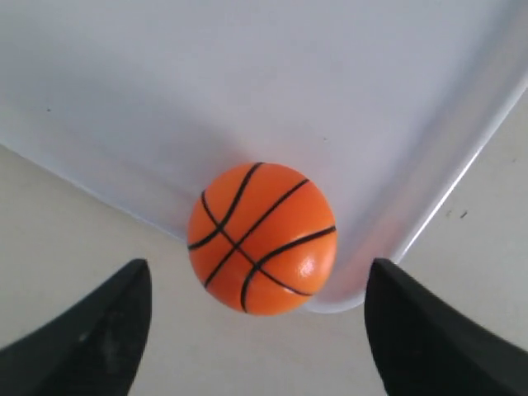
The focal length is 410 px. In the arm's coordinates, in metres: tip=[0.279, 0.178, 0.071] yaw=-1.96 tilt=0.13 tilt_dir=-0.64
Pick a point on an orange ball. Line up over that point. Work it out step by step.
Orange ball: pixel (261, 239)
Where the gripper would land: (258, 262)
Gap right in the image ≈ 0.000 m
Gap up in the image ≈ 0.008 m
Image right, in the arm's axes = (cos(yaw), sin(yaw)) = (cos(-1.96), sin(-1.96)) = (-0.379, -0.925)
Image up, in the arm's axes = (-sin(yaw), cos(yaw)) = (0.925, -0.379)
Move = gap right × image right + gap up × image up = 0.000 × (-0.379, -0.925) + 0.008 × (0.925, -0.379) = (0.007, -0.003) m
New position = tip + move = (0.279, 0.178) + (0.007, -0.003) = (0.286, 0.175) m
Distance to move = √(0.007² + (-0.003)²) = 0.008 m
Lined up before moving (within 0.02 m)? 0.008 < 0.02, so yes
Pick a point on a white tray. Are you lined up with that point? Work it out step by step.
White tray: pixel (247, 91)
Where the gripper would land: (258, 262)
Gap right in the image ≈ -0.004 m
Gap up in the image ≈ 0.055 m
Image right, in the arm's axes = (cos(yaw), sin(yaw)) = (cos(-1.96), sin(-1.96)) = (-0.379, -0.925)
Image up, in the arm's axes = (-sin(yaw), cos(yaw)) = (0.925, -0.379)
Move = gap right × image right + gap up × image up = -0.004 × (-0.379, -0.925) + 0.055 × (0.925, -0.379) = (0.052, -0.017) m
New position = tip + move = (0.279, 0.178) + (0.052, -0.017) = (0.331, 0.161) m
Distance to move = √(0.052² + (-0.017)²) = 0.055 m
Lined up (within 0.02 m)? 0.055 ≥ 0.02, so no
